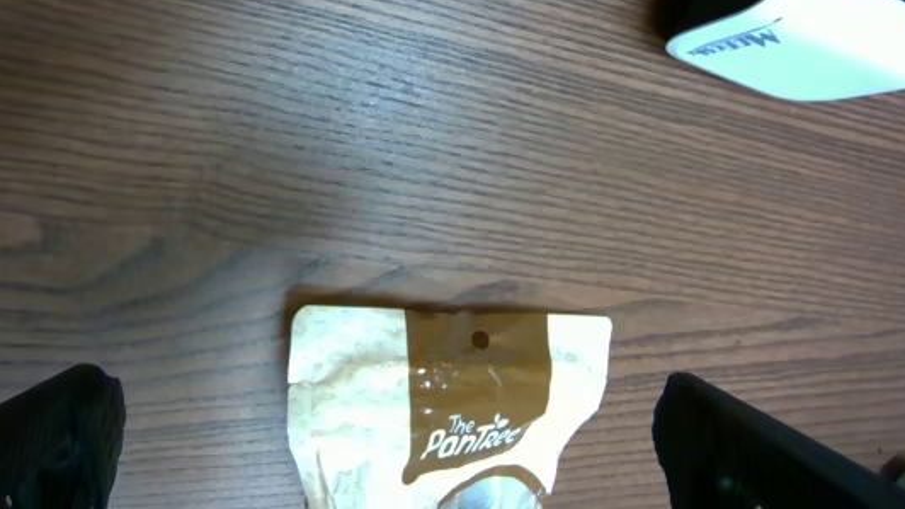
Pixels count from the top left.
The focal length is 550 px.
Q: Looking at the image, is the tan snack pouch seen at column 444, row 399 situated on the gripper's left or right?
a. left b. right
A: b
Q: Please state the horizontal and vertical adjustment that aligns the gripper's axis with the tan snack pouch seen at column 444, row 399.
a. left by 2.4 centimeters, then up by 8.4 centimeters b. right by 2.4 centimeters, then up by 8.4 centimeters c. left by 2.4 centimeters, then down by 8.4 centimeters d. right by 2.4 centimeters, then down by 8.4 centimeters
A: d
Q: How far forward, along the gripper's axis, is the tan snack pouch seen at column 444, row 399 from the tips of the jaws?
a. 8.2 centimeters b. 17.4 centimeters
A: a
